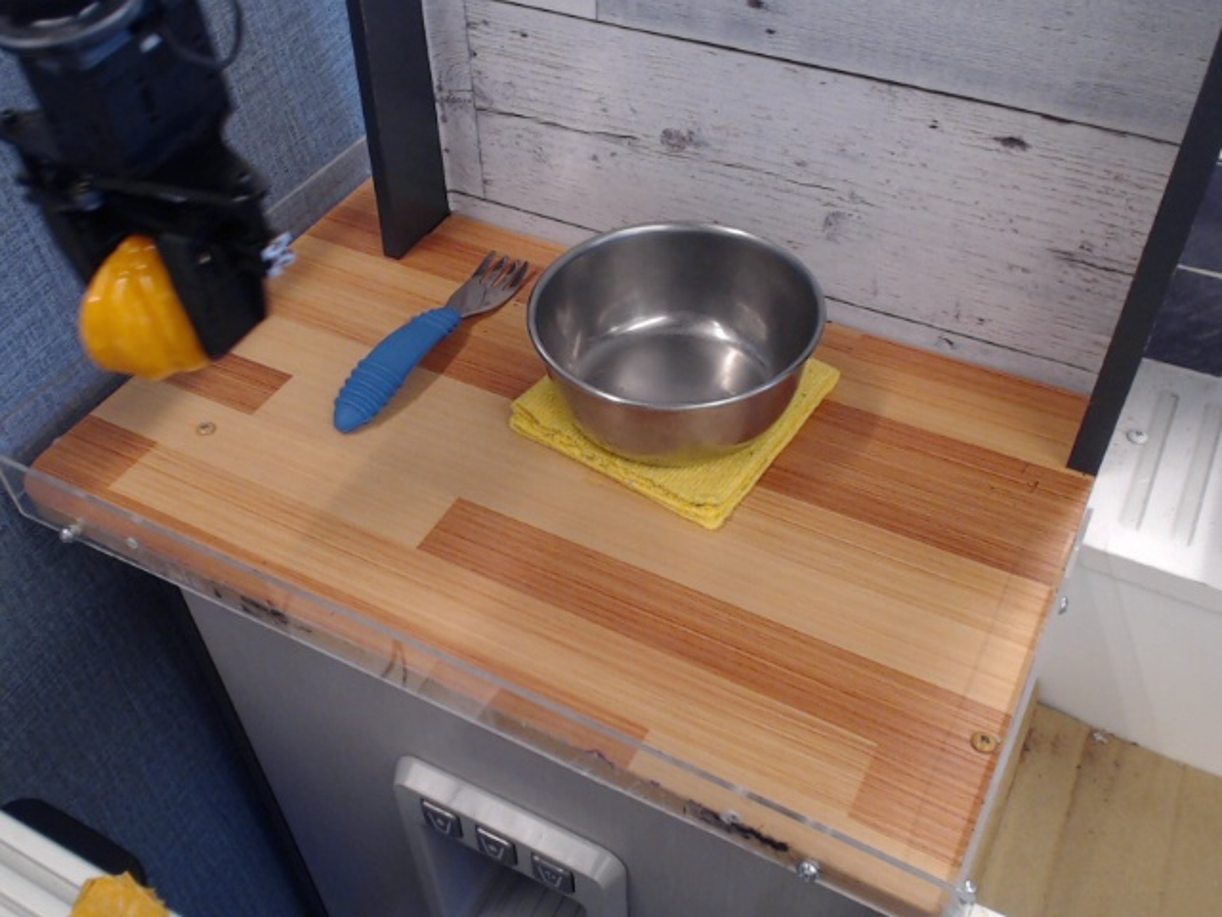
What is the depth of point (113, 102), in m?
0.316
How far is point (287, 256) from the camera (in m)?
0.344
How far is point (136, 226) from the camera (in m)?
0.355
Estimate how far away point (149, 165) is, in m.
0.333
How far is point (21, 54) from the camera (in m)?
0.298
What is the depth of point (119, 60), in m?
0.313
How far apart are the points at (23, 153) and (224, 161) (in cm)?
7.8
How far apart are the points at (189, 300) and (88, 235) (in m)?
0.042
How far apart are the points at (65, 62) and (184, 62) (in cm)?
3.6
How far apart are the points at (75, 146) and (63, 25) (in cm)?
4.1
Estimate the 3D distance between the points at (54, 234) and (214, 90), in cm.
7.0
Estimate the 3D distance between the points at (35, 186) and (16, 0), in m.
0.082
